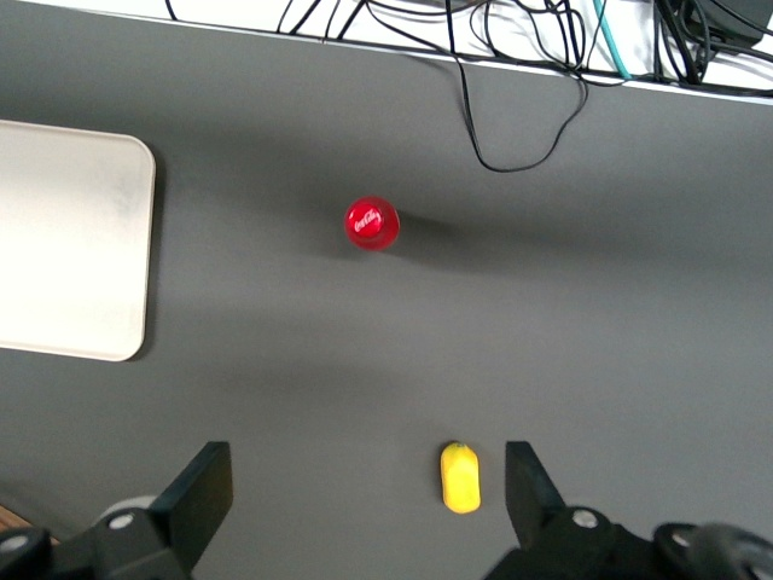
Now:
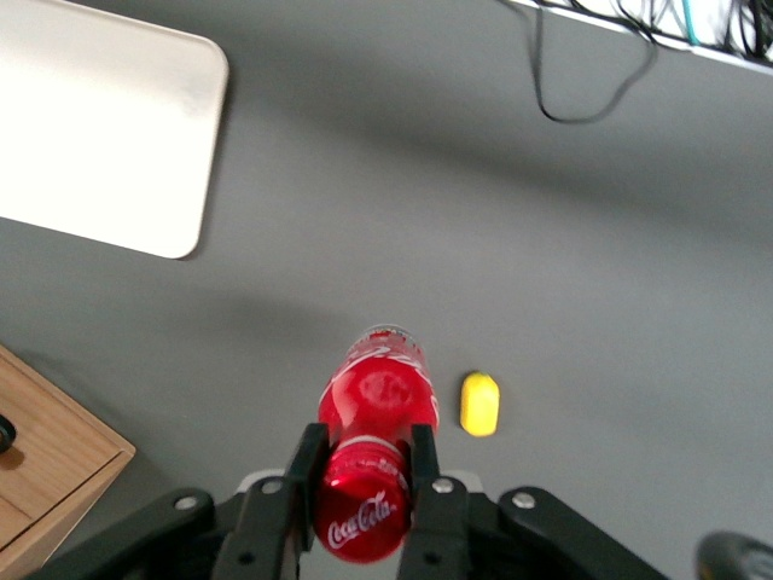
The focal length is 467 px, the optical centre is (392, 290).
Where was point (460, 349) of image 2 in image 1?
[433, 420]
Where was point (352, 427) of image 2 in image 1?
moved
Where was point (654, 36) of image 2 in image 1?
[583, 76]
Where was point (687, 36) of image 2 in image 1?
[618, 71]
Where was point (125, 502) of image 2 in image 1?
out of view
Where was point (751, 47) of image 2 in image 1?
[684, 74]
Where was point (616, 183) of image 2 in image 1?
[570, 226]
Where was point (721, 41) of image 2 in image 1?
[653, 71]
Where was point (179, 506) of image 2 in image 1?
on the gripper
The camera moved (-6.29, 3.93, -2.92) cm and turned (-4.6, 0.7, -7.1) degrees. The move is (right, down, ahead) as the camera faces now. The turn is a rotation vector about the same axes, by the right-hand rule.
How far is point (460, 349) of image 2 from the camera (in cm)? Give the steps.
Same point in image 1: (433, 420)
Lens distortion: small
With the camera's turn undone = (433, 420) rotated by (4.6, -0.7, 7.1) degrees = (413, 384)
Parallax in x = 413 - 460 = -47 px
Pixels from centre = 413 - 392 = 21 px
Depth = (focal length · move right - pixels from centre · move ahead) / parallax = (467 · (-6.29) - 21 · (-2.92)) / (-47) = (-2937.43 - (-61.32)) / (-47) = -2876.11 / (-47) = 61.2 cm
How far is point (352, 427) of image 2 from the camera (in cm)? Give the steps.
Same point in image 1: it moved, so can't triangulate
Estimated depth ≈ 14.8 cm
